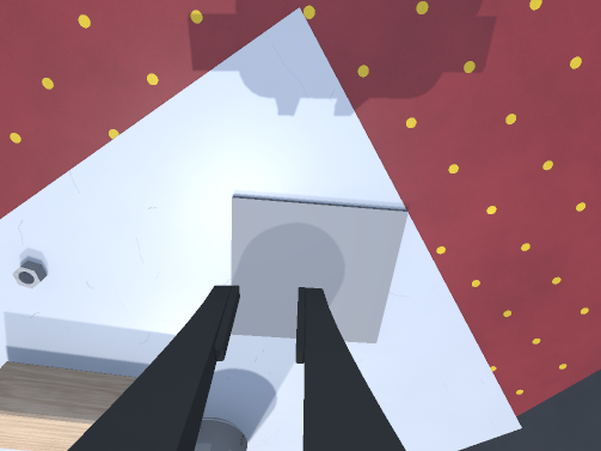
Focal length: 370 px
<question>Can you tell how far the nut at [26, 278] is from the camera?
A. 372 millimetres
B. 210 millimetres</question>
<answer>B</answer>
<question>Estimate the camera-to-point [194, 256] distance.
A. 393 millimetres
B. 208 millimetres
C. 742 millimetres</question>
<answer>B</answer>
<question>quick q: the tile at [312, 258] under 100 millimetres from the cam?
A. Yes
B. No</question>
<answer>B</answer>
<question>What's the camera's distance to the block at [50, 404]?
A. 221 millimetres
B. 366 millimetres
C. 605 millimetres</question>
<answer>A</answer>
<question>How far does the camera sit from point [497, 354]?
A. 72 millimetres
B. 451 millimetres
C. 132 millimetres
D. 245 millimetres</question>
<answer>D</answer>
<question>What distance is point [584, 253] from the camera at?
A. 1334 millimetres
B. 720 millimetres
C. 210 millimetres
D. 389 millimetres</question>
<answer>C</answer>
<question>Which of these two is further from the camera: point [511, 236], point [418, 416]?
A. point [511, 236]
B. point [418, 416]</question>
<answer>B</answer>
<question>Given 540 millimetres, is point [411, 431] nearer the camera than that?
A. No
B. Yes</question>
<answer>B</answer>
